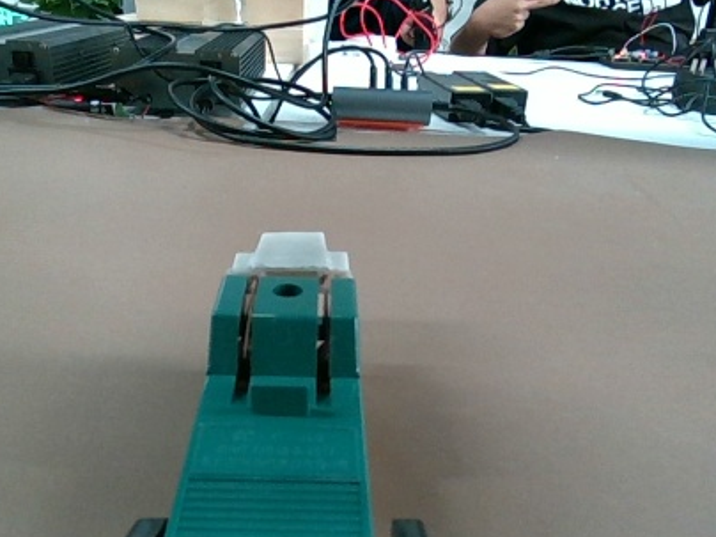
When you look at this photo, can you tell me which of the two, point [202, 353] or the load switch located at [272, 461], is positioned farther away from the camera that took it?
Point [202, 353].
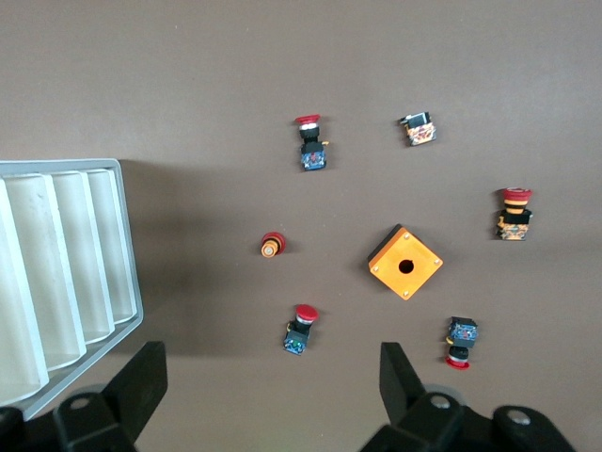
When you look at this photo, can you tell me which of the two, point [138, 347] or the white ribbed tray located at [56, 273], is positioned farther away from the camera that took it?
Point [138, 347].
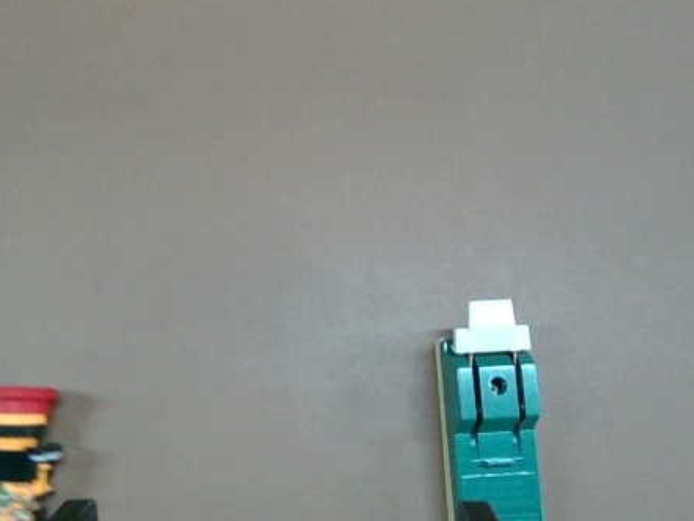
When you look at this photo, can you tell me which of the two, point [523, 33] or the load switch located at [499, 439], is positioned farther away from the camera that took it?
Point [523, 33].
